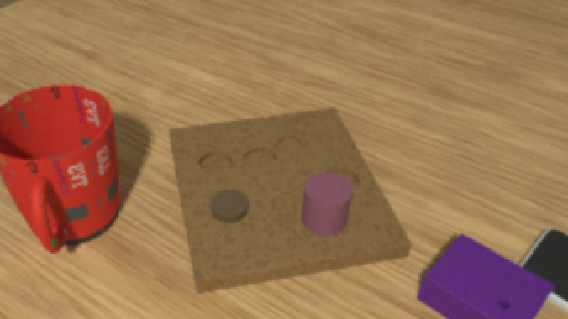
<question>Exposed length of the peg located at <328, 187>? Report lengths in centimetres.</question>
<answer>3.6</answer>
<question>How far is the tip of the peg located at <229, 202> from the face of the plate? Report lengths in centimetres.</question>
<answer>0.8</answer>
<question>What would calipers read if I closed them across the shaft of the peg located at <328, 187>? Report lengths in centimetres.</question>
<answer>3.7</answer>
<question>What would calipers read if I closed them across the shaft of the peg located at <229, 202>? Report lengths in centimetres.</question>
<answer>3.1</answer>
